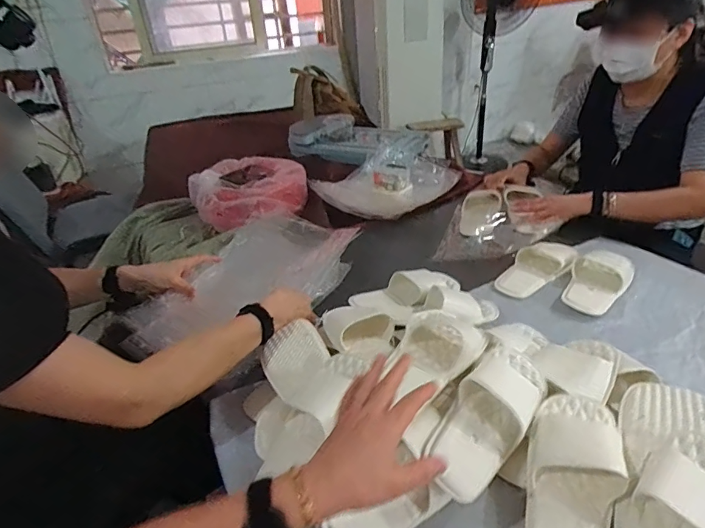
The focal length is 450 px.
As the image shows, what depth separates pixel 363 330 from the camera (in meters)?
0.723

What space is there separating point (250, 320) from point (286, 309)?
80mm

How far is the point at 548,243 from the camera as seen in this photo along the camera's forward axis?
100.3 cm

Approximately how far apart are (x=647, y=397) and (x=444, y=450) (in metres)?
0.295

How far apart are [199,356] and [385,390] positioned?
12.13 inches

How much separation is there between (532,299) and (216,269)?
0.673 metres

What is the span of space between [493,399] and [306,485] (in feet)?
1.032

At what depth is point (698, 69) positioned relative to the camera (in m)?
1.051

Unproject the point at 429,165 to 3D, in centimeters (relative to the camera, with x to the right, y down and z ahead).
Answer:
(24.8, -31.7, 144.2)

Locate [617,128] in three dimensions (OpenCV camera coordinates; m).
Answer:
(0.709, -0.362, 1.195)

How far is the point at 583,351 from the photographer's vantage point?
0.680 metres

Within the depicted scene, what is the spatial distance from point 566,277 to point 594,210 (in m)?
0.266

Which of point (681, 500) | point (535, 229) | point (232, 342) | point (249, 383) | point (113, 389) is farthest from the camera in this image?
point (535, 229)

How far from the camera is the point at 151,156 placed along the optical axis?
2051mm

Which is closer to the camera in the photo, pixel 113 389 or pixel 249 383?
pixel 113 389

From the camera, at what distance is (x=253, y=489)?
0.395m

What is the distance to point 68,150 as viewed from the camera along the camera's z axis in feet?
7.953

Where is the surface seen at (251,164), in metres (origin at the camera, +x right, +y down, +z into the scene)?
(-0.298, -0.294, 1.323)

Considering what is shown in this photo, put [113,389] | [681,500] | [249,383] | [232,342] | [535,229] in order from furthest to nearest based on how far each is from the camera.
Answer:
[535,229]
[249,383]
[232,342]
[113,389]
[681,500]

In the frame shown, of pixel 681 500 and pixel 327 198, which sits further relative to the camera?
pixel 327 198

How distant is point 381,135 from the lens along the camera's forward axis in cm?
178.0

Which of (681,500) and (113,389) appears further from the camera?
(113,389)

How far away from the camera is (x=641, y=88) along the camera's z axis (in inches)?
43.57
